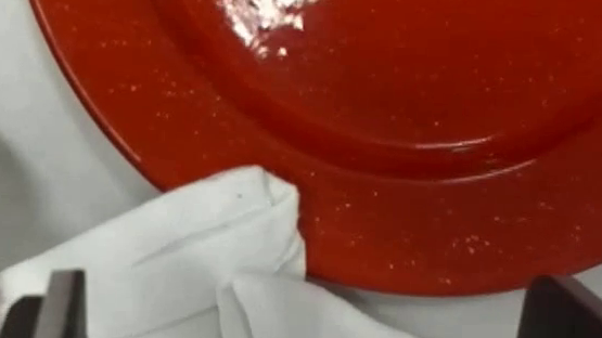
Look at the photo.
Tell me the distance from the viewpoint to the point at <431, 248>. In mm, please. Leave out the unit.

253

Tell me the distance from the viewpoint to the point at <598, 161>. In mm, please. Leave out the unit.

273

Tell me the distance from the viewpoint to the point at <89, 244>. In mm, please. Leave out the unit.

199

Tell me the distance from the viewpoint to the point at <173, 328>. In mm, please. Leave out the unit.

203

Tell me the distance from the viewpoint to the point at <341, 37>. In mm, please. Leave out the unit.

266

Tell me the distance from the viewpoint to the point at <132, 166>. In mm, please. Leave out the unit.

252

